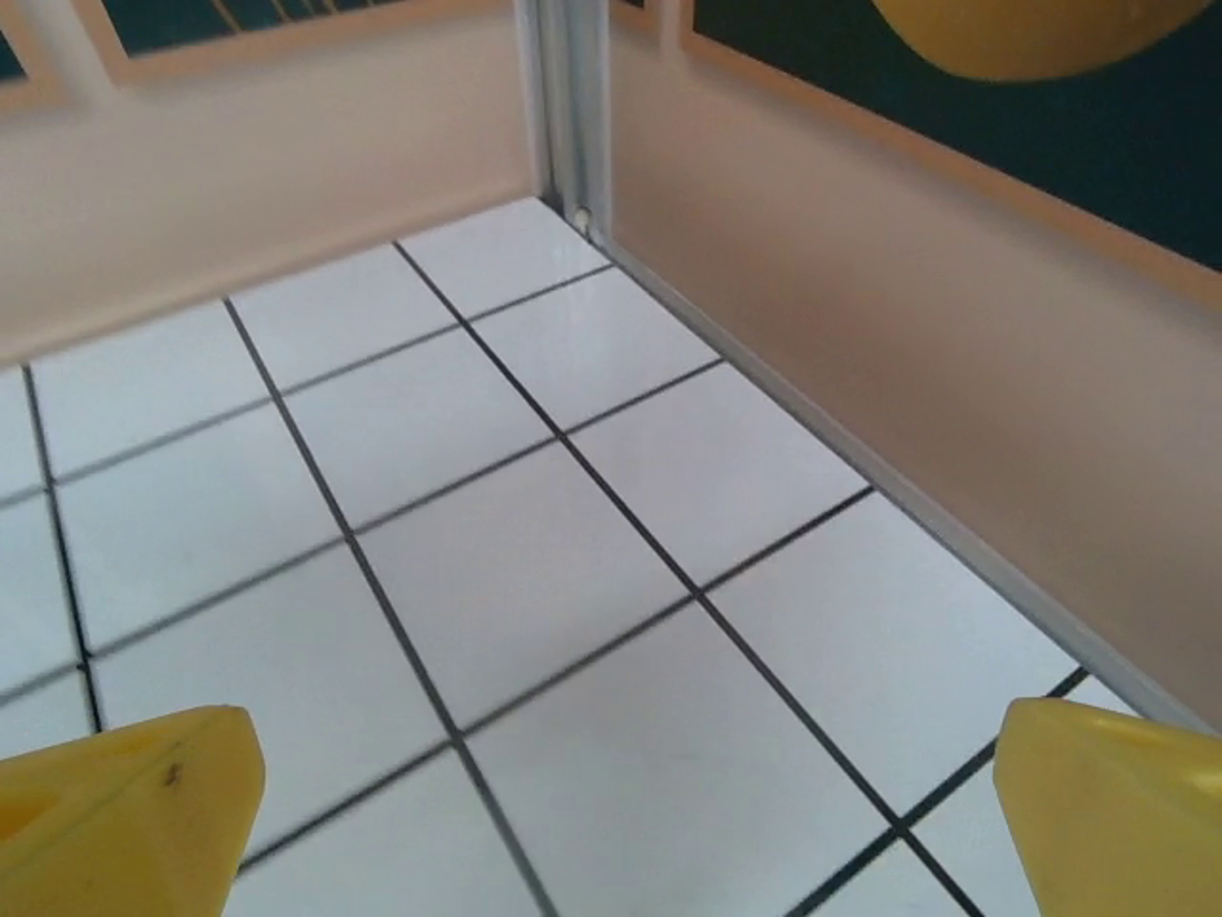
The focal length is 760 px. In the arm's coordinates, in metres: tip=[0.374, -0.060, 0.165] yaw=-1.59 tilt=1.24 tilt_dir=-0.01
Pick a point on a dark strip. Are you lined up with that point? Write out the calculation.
Dark strip: pixel (31, 390)
Going straight down, the gripper lands: below the image
Offset right in the image ≈ -0.294 m
Offset up in the image ≈ 0.244 m
Image right, in the arm's axes = (cos(yaw), sin(yaw)) = (cos(-1.59), sin(-1.59)) = (-0.019, -1.000)
Image up, in the arm's axes = (-sin(yaw), cos(yaw)) = (1.000, -0.019)
Move = offset right × image right + offset up × image up = -0.294 × (-0.019, -1.000) + 0.244 × (1.000, -0.019) = (0.250, 0.289) m
Target = tip + move = (0.374, -0.060) + (0.250, 0.289) = (0.624, 0.229) m
Distance to move = √(0.250² + 0.289²) = 0.382 m
Lined up (within 0.02 m)? 0.382 ≥ 0.02, so no
